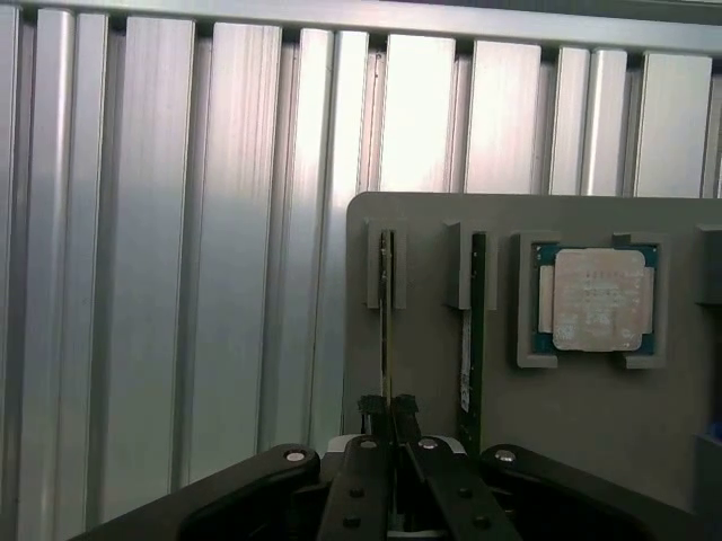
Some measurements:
Prompt: Which is the far one, the spot at pixel (662,189) or the spot at pixel (377,451)? Format: JSON
Response: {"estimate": "spot at pixel (662,189)"}

Prompt: Find the depth of the spot at pixel (18,135). Measure in centimetres. Format: JSON
Response: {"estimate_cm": 20.7}

Prompt: Estimate depth: the spot at pixel (362,95). Measure in centimetres. Format: JSON
Response: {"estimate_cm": 20.4}

Prompt: depth of the spot at pixel (216,334)
Measure in centimetres. Format: JSON
Response: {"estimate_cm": 20.5}

Prompt: What is the depth value of the spot at pixel (60,405)? Measure in centimetres. Format: JSON
Response: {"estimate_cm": 20.5}

